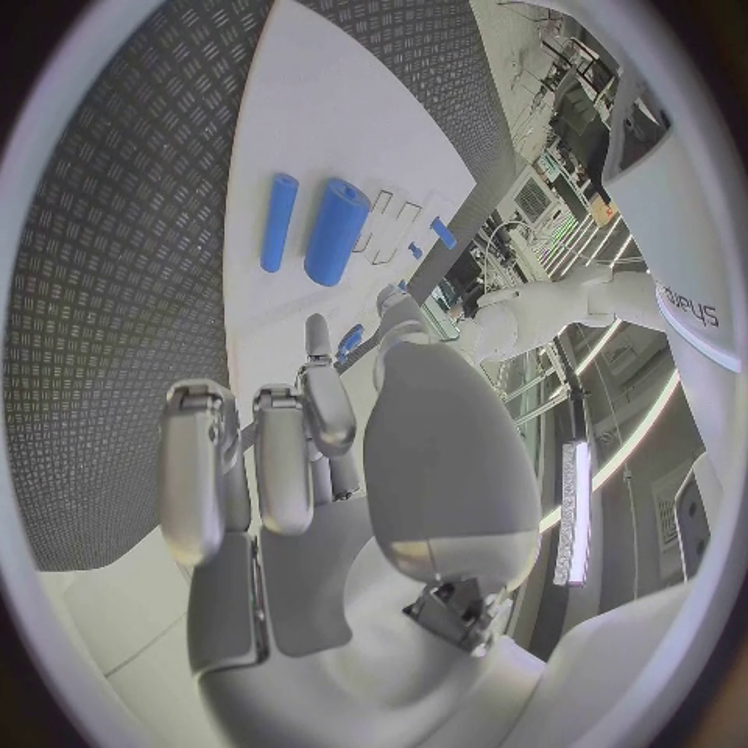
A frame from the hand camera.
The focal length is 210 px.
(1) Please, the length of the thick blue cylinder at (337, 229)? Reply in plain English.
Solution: It measures roughly 6.2 centimetres.
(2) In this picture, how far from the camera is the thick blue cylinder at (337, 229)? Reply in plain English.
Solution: 12.6 centimetres or so.
